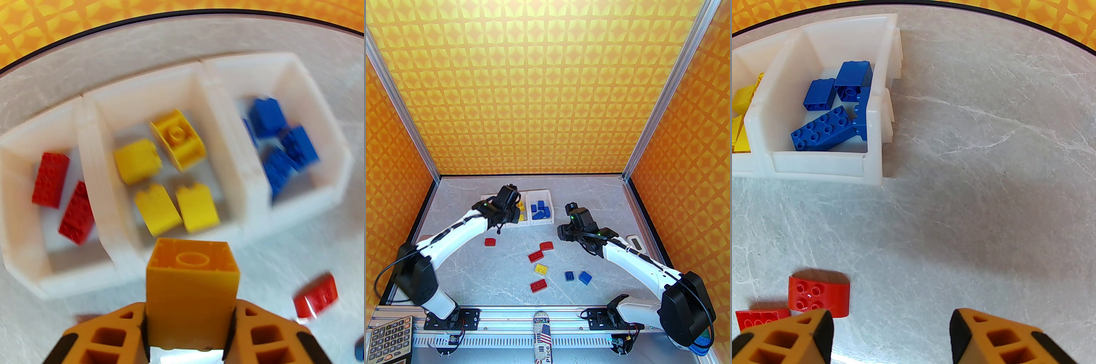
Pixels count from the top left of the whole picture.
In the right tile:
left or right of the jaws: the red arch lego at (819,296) left
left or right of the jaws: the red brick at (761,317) left
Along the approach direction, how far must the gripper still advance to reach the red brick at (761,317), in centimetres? approximately 5.5 centimetres
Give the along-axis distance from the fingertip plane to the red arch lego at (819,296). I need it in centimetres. approximately 7.0 centimetres
